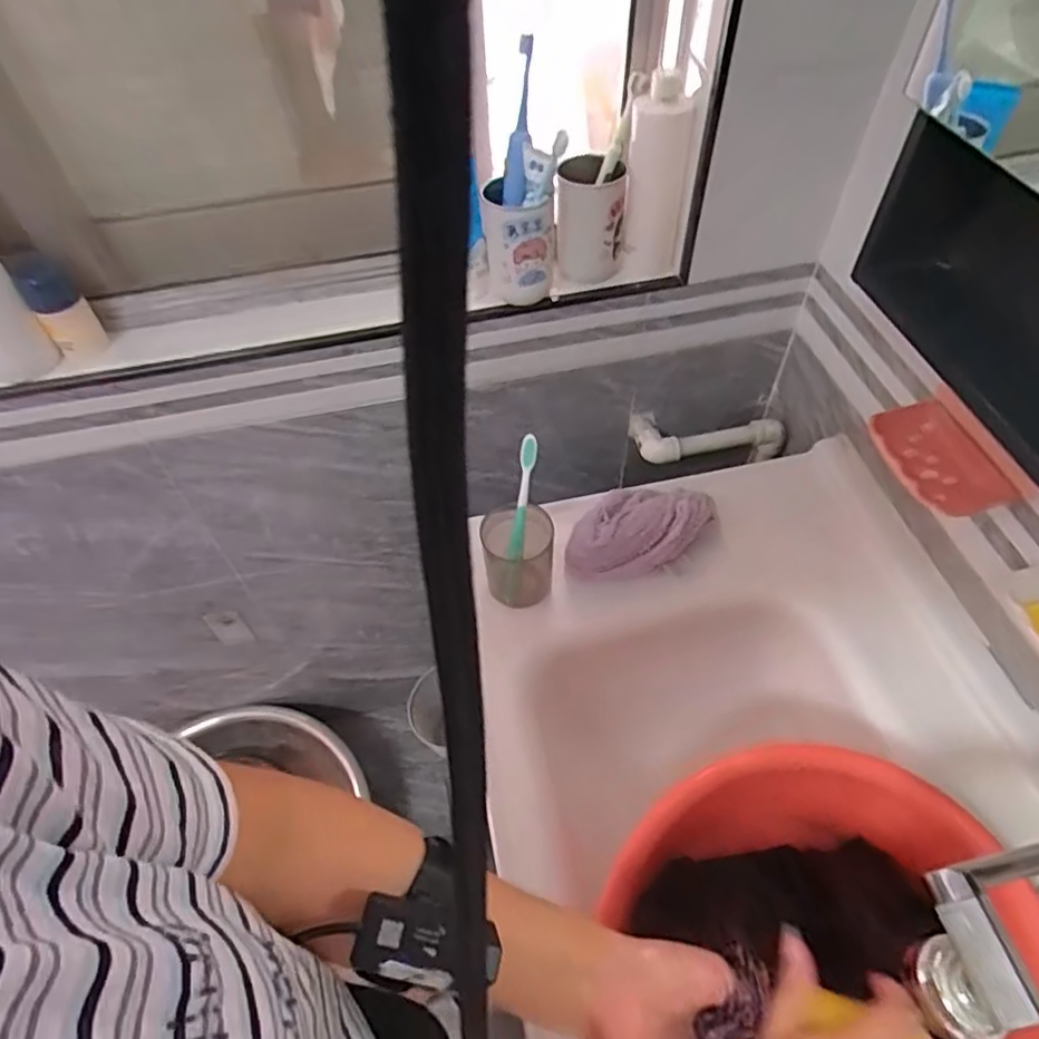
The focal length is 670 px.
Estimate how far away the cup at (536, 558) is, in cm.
72.7
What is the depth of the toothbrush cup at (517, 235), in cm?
82.8
